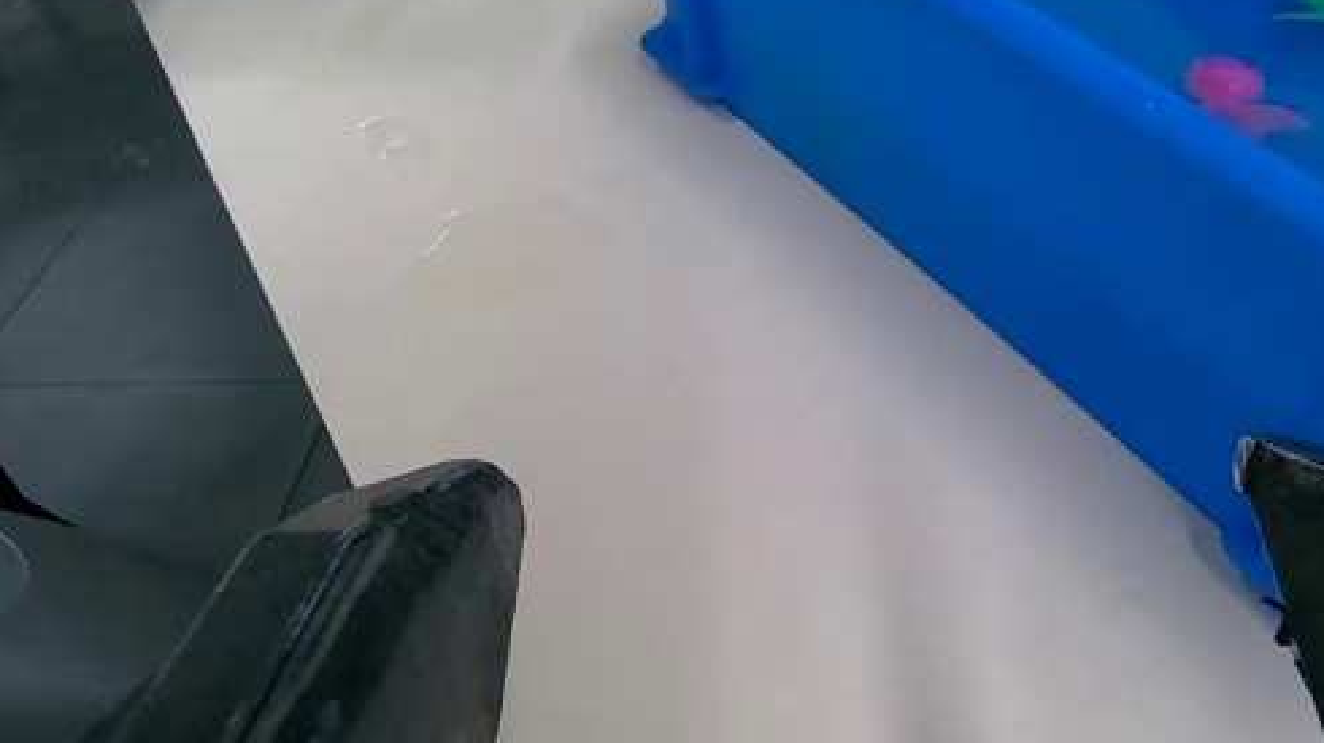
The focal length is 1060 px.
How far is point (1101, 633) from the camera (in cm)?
19.9
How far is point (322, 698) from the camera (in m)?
0.057
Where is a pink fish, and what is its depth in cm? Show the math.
Location: (1225, 85)
Edges: (1193, 66), (1294, 128)
Apparent size = √((1294 - 1193)² + (128 - 66)²) = 119 px
Actual size ≈ 3.3 cm
Distance from the camera = focal length × actual size / apparent size = 1060 × 3.3 / 119 = 29.4 cm
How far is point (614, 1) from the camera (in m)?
0.380
